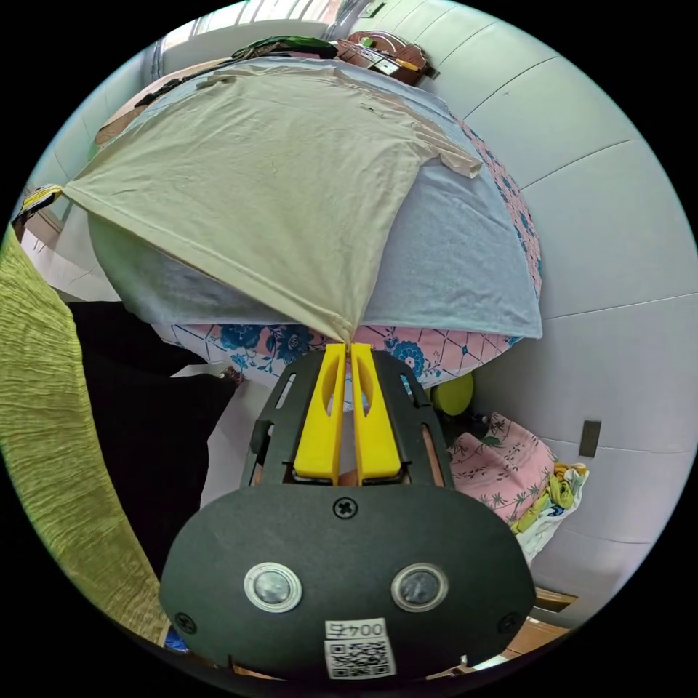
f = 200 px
> How far is the surface at (x=457, y=249) from where the picture was taken? Report lengths in cm. Number only.
33.1
> distance from the surface at (x=482, y=268) to the surface at (x=276, y=265)? Report lengths in cm. Number only.
39.9
> Distance of the surface at (x=273, y=316) from the lens? Report lengths in cm. Number only.
21.4
> Estimate, in the real 3D scene, the distance from the surface at (x=491, y=339) to the surface at (x=354, y=171). Report lengths in cm. Number only.
40.0
> Does the surface at (x=276, y=265) fall at a range of less than 10 cm from the camera? True or false?
False
> Work out how far the surface at (x=354, y=171) is from the camera's viewpoint. Report lengths in cm. Number only.
25.4
> The surface at (x=482, y=268) or the surface at (x=169, y=316), farther from camera?
surface at (x=482, y=268)
> Could you estimate how far the surface at (x=491, y=339) is from the camera? Report lengths in cm. Number only.
35.3
